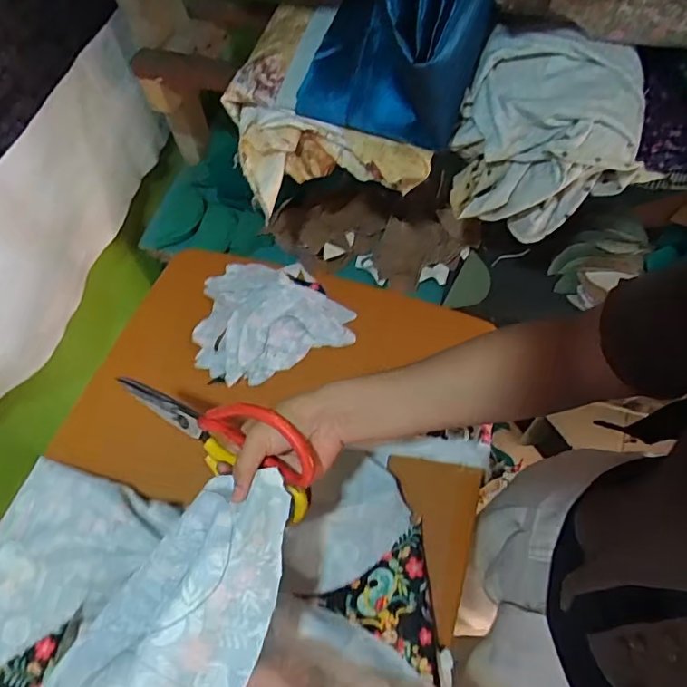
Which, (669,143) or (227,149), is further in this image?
(227,149)

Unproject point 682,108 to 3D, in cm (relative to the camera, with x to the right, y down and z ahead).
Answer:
(34.5, -23.9, 54.1)

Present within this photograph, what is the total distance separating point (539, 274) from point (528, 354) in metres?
0.446

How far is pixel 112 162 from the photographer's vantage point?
33.62 inches

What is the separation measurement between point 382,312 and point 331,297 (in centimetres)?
7.0

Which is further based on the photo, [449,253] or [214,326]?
[449,253]

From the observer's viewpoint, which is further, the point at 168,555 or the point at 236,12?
the point at 236,12

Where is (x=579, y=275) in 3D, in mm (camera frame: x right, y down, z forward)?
(337, -98, 761)

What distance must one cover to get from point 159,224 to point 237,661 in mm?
739

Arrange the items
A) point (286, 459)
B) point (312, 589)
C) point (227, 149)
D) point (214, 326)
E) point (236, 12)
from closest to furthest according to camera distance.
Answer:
point (286, 459)
point (312, 589)
point (214, 326)
point (236, 12)
point (227, 149)

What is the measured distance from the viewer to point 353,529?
21.45 inches

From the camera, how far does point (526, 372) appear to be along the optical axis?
401 mm

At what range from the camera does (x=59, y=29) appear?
65.5 centimetres

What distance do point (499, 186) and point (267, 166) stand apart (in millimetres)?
273

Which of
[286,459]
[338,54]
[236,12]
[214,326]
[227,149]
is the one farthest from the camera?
[227,149]

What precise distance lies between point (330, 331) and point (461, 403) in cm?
29.1

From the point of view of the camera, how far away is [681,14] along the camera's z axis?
499 millimetres

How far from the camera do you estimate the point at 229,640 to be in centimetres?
38.1

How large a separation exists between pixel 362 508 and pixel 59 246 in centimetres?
57.2

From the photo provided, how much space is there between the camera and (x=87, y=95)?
2.516 ft

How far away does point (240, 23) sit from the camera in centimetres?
80.0

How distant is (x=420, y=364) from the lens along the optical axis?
42.7 centimetres

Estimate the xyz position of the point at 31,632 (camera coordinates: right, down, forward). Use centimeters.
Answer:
(-31.2, 28.9, 53.3)
